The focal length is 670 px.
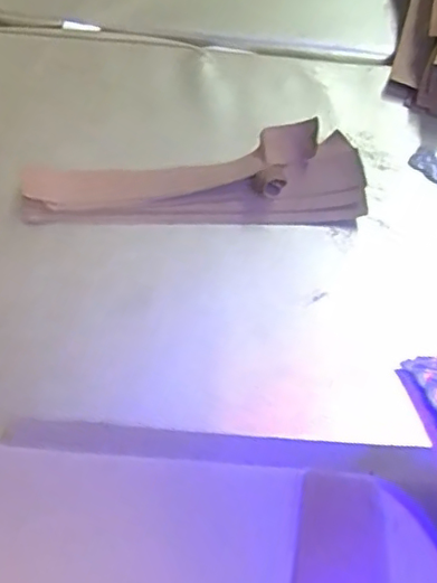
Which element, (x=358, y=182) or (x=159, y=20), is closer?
(x=358, y=182)

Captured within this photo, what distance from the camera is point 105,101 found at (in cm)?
36.0

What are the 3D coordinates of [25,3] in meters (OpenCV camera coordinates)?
(-0.121, -0.180, 0.397)

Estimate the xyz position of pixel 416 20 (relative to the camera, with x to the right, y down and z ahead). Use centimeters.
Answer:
(11.3, -15.4, 37.7)

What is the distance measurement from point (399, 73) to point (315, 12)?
0.068 m

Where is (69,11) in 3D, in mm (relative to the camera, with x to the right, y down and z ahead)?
(-91, -171, 390)

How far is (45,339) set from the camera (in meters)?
0.292

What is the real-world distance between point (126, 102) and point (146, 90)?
14 mm

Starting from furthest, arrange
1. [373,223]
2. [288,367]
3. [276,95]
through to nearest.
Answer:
[276,95], [373,223], [288,367]

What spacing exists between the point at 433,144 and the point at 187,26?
0.161 meters

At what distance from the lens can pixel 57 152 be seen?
0.337 meters

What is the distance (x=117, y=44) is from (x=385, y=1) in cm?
16.4

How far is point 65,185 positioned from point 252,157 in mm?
93

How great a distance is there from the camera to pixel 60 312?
0.298 m

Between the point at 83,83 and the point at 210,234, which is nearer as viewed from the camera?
the point at 210,234

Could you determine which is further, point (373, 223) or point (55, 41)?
point (55, 41)

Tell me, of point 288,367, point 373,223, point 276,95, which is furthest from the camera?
point 276,95

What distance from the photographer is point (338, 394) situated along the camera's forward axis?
294mm

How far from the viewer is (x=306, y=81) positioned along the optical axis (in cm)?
36.4

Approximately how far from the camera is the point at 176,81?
36.6cm

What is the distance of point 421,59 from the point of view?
1.180 feet

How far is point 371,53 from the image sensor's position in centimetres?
37.9

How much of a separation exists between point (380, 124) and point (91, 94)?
15.7cm
